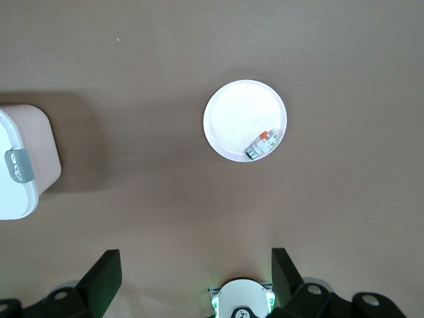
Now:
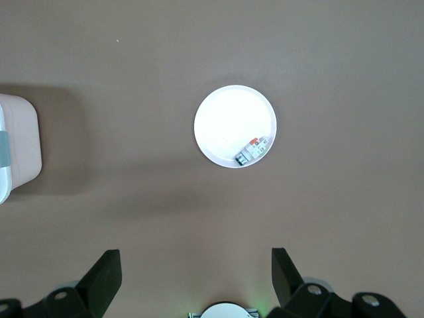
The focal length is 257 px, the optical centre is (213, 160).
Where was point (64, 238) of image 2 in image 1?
[90, 229]
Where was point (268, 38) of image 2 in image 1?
[277, 25]
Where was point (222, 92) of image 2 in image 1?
[231, 87]
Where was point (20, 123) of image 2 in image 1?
[36, 134]
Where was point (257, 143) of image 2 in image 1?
[267, 138]
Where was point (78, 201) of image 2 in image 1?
[99, 197]
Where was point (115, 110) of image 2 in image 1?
[124, 111]
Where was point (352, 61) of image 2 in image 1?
[368, 46]
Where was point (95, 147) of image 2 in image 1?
[109, 147]
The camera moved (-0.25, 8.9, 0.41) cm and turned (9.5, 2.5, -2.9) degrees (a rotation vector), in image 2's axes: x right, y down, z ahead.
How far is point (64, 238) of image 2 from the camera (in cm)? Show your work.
Same point in image 1: (90, 229)
Lens distortion: small
Corrected for the turn = (90, 229) rotated by (-9.5, -2.5, 2.9) degrees = (63, 272)
Parallax in y = 272 − 238 = 34 px
Pixels from centre = 272 − 160 = 112 px
Depth = (focal length × move down − pixels from centre × move ahead) / parallax = (257 × 8.9 − 112 × 0.41) / 34 = (2287.3 − 45.92) / 34 = 2241.38 / 34 = 65.9 cm
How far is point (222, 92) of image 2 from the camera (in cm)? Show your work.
Same point in image 1: (231, 87)
Lens distortion: small
Corrected for the turn = (231, 87) rotated by (-9.5, -2.5, 2.9) degrees = (222, 132)
Parallax in y = 132 − 92 = 40 px
Pixels from centre = 132 − 160 = -28 px
Depth = (focal length × move down − pixels from centre × move ahead) / parallax = (257 × 8.9 − (-28) × 0.41) / 40 = (2287.3 − (-11.48)) / 40 = 2298.78 / 40 = 57.5 cm
